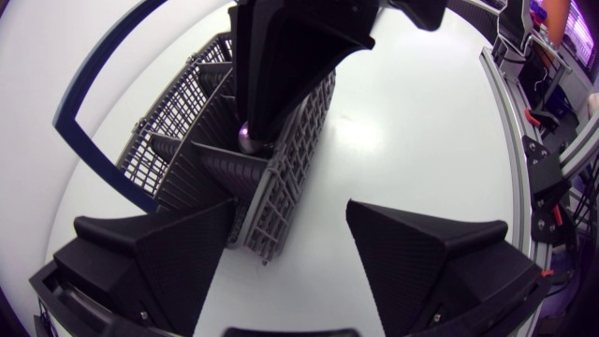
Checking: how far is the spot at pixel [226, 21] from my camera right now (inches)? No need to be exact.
21 inches
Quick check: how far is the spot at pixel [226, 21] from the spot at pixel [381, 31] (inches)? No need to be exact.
18 inches
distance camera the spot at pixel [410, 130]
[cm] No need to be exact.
25 centimetres
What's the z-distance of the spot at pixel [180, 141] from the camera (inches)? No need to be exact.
6 inches
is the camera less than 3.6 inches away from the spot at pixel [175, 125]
No
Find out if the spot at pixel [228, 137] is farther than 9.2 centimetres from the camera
Yes
